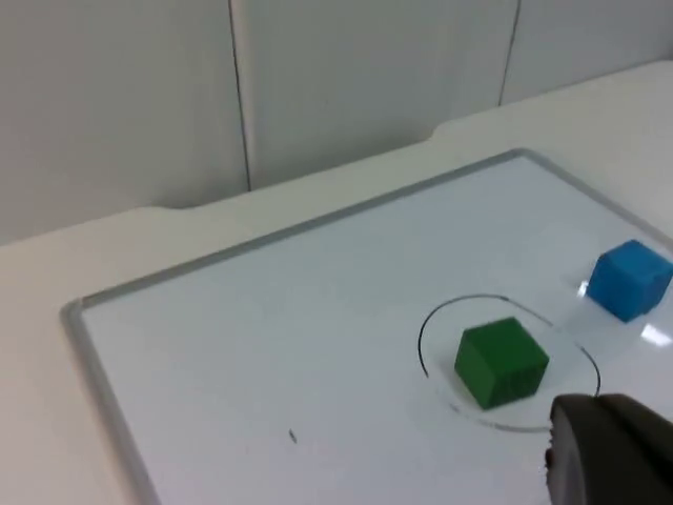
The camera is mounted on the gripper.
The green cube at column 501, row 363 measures 7.1 centimeters across.
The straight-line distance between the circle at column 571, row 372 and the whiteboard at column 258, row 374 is 26.7 centimeters.
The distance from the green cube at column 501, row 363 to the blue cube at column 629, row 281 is 17.0 centimeters.
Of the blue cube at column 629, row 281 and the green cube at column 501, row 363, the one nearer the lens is the green cube.
